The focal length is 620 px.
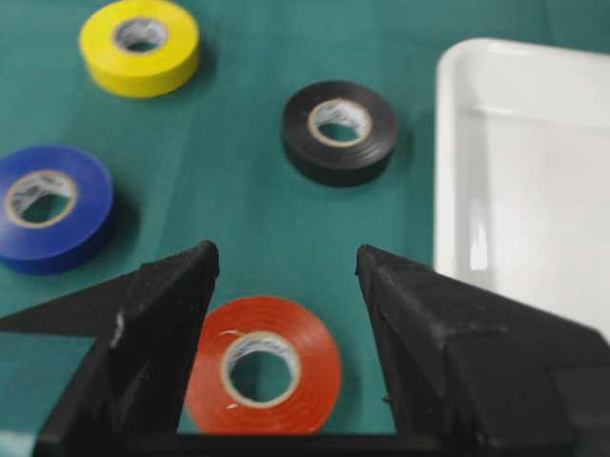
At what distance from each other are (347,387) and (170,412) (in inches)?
7.70

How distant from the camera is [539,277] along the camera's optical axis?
0.34m

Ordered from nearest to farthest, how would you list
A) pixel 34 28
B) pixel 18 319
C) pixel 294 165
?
1. pixel 18 319
2. pixel 294 165
3. pixel 34 28

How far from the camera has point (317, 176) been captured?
36.3cm

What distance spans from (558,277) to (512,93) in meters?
0.12

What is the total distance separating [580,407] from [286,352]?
22.9cm

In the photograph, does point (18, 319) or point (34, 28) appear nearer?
point (18, 319)

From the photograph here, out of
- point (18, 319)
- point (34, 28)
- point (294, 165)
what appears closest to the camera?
point (18, 319)

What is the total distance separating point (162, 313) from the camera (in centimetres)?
10.9

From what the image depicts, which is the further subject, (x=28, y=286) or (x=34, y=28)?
(x=34, y=28)

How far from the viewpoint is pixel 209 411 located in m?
0.28

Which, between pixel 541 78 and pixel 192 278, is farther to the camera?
pixel 541 78

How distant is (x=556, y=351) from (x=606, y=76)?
34.5 centimetres

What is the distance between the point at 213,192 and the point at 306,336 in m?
0.11

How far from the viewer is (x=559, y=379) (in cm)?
7.9

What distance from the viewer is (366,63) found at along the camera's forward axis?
424 mm

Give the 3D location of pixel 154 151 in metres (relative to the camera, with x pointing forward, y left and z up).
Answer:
(0.374, 0.088, 0.052)

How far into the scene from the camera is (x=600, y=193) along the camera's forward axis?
0.37m

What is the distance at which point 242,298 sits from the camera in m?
0.31

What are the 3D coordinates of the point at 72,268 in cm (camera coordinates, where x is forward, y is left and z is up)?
(32.8, 12.1, -1.6)

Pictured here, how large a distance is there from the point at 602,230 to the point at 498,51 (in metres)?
0.12

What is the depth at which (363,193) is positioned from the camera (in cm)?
36.6

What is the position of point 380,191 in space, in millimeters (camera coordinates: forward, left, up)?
(367, -47, 27)
